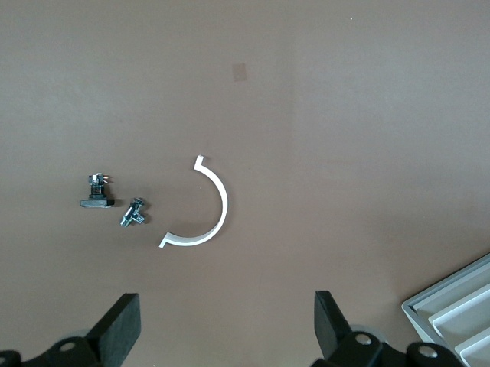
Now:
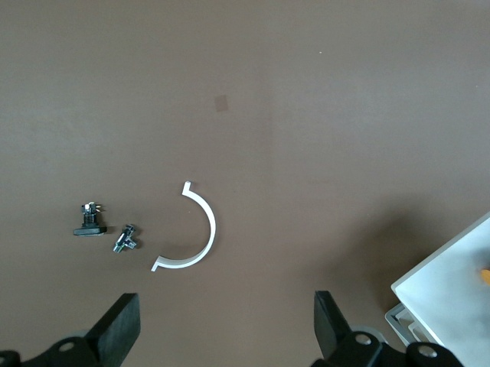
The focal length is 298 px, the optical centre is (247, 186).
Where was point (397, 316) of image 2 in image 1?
[415, 306]
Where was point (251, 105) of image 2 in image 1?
[272, 75]
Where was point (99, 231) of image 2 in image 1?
[106, 203]
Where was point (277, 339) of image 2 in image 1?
[286, 323]
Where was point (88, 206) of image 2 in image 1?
[95, 176]
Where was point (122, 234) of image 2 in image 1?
[130, 208]
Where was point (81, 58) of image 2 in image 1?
[90, 16]
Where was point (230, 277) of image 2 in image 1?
[240, 257]
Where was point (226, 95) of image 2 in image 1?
[245, 63]
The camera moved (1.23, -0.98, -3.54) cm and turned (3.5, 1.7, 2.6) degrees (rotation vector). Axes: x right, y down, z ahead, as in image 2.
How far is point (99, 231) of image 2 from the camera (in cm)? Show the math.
Match in image 1: (106, 203)
Lens distortion: small
Without the rotation = (106, 203) rotated by (-3.5, -1.7, -2.6) degrees = (95, 228)
Parallax in x = 95 - 99 = -4 px, too small to triangulate
Estimated depth ~ 57.6 cm
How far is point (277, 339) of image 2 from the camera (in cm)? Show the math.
Match in image 1: (286, 323)
Lens distortion: small
Without the rotation = (286, 323) rotated by (-3.5, -1.7, -2.6) degrees = (285, 343)
Parallax in x = 285 - 277 = 8 px, too small to triangulate
Estimated depth ~ 64.4 cm
